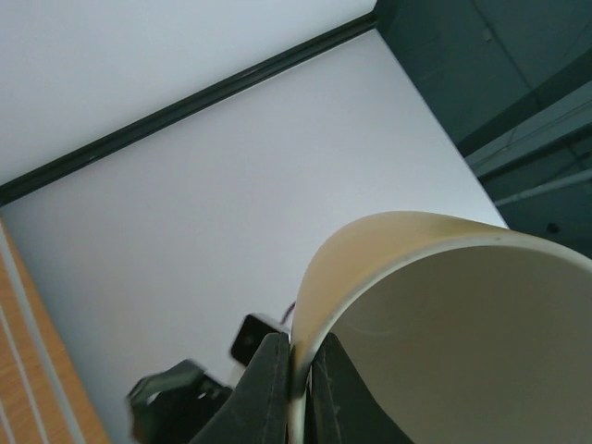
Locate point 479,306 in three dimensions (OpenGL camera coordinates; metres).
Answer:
(0.076, -0.034, -0.147)

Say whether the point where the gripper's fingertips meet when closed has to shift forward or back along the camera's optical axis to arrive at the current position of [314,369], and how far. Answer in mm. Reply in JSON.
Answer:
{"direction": "back", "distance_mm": 20}

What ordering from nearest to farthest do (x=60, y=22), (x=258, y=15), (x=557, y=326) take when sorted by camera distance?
(x=557, y=326)
(x=60, y=22)
(x=258, y=15)

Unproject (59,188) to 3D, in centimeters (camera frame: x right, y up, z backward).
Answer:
(-51.4, 7.7, -79.0)

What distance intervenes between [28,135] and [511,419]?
811mm

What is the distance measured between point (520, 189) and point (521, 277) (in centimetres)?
331.8

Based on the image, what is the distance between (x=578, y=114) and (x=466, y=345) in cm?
269.9

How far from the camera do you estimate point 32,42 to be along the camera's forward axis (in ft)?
1.639

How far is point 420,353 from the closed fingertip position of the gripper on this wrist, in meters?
0.089

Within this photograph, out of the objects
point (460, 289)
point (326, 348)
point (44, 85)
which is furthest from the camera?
point (44, 85)

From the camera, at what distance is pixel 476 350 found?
0.149 m

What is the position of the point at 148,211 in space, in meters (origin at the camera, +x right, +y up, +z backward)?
(-0.319, 0.026, -0.797)

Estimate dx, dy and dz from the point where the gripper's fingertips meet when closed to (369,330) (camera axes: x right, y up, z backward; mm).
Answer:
(34, -15, -72)

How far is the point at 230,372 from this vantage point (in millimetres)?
755

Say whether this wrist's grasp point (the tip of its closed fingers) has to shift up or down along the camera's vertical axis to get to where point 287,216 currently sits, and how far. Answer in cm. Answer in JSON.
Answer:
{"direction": "up", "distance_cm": 4.9}

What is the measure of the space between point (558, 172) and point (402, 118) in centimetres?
234.0

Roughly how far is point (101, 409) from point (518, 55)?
2824 millimetres

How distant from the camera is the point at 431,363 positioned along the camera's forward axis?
157 mm

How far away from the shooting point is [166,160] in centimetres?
81.9

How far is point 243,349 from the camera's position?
0.303 metres

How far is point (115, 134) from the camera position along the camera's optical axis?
795mm

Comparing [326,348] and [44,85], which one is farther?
[44,85]

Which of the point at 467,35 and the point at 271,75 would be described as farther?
the point at 467,35

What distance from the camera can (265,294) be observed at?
2.584ft

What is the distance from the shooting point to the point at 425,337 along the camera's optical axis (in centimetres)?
16.3

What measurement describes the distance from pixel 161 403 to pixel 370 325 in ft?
0.577
